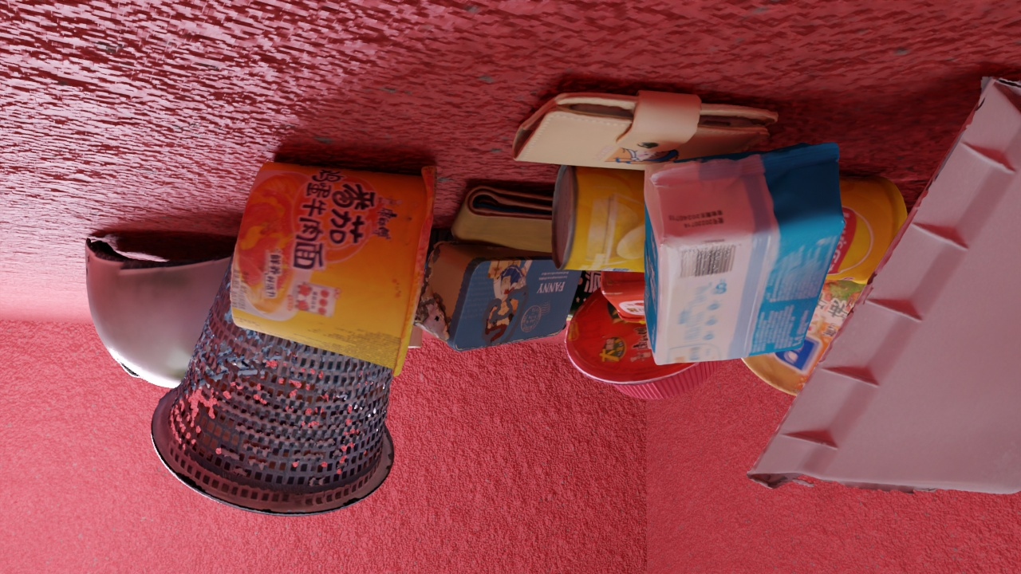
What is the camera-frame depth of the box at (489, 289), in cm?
68.6
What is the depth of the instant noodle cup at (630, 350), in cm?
78.2
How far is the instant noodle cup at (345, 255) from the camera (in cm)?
47.9
